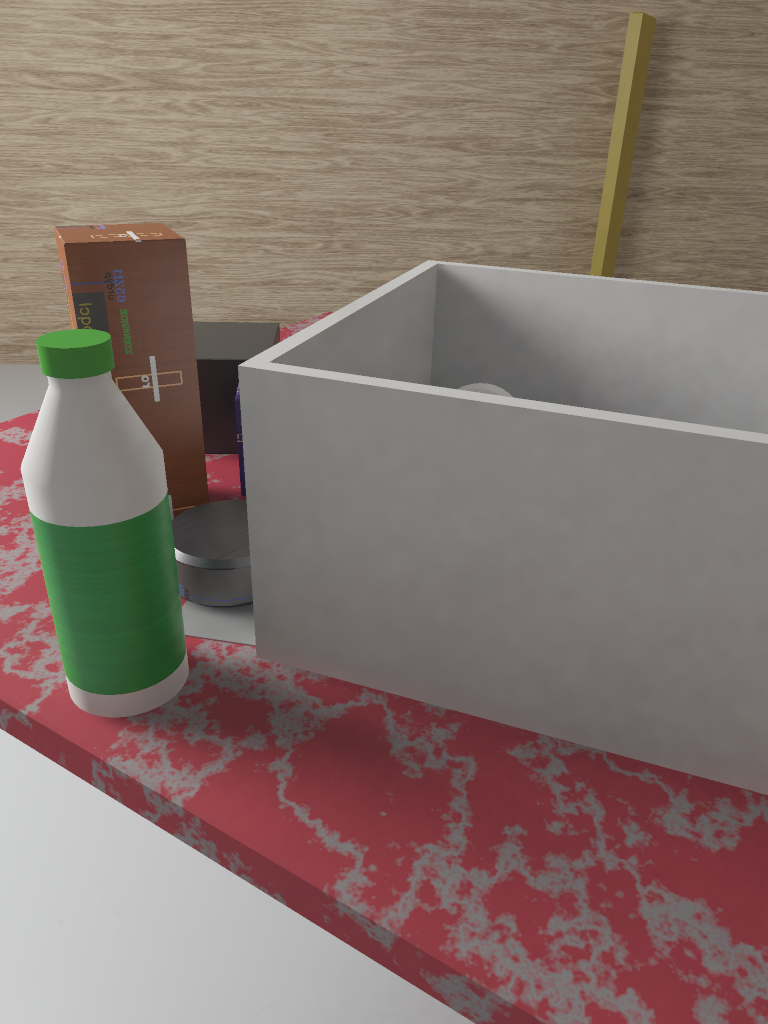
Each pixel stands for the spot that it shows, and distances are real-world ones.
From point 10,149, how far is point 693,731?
3.119m

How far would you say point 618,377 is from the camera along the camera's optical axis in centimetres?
57.9

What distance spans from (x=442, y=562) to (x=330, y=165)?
282.5 centimetres

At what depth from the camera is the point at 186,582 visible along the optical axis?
0.462m

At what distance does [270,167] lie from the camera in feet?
9.283

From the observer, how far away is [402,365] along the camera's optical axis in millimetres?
552

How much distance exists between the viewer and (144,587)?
0.360m

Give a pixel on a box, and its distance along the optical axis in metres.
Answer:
(146, 335), 0.481 metres

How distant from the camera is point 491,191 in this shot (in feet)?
9.670

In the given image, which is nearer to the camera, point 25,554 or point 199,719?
point 199,719

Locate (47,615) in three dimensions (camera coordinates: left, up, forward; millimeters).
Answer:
(203, -62, 459)

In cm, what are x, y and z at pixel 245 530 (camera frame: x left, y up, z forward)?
(8.8, -1.2, 48.4)

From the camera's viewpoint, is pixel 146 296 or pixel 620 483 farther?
pixel 146 296

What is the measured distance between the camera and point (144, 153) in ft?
9.074

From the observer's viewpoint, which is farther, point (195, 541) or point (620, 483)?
point (195, 541)

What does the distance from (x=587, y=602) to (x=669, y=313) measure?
0.298 meters

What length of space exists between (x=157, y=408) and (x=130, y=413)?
6.69 inches

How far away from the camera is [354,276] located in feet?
10.000
